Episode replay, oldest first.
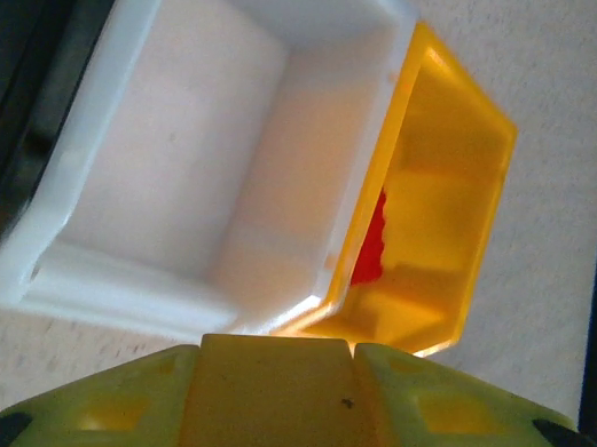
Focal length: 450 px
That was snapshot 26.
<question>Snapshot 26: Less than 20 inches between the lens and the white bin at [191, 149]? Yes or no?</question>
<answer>Yes</answer>
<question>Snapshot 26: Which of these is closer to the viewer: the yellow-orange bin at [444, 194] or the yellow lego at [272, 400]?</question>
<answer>yellow lego</answer>
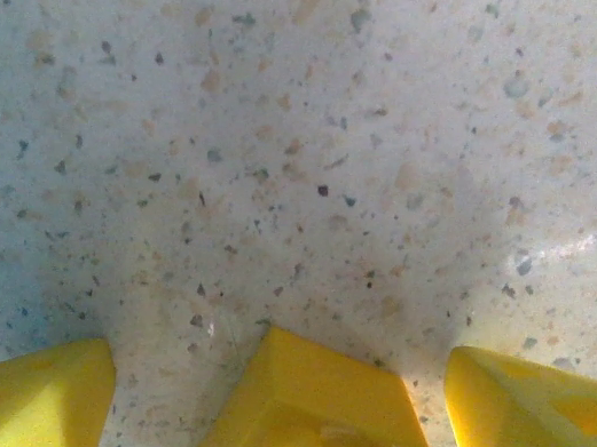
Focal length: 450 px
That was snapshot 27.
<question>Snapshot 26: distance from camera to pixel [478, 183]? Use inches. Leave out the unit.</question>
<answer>11.2</answer>
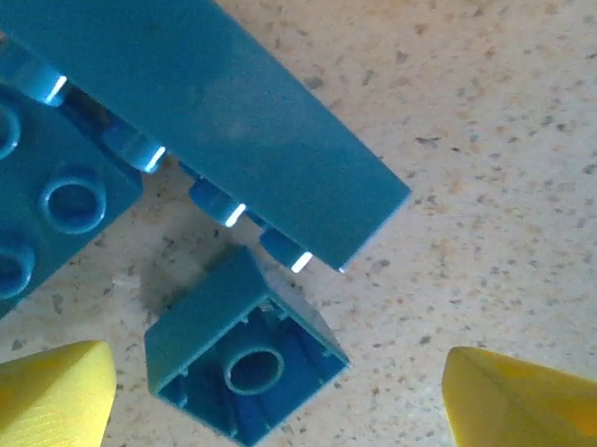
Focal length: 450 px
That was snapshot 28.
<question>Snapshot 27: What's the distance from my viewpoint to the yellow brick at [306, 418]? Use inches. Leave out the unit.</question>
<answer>2.9</answer>
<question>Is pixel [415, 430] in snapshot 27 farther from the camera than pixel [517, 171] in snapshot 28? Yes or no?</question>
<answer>No</answer>
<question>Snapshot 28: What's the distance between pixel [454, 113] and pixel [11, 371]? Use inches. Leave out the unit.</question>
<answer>4.3</answer>
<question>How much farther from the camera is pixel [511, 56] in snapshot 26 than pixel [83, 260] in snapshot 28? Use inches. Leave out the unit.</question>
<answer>13.1</answer>
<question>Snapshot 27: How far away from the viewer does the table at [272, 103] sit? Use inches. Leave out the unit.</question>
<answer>2.9</answer>
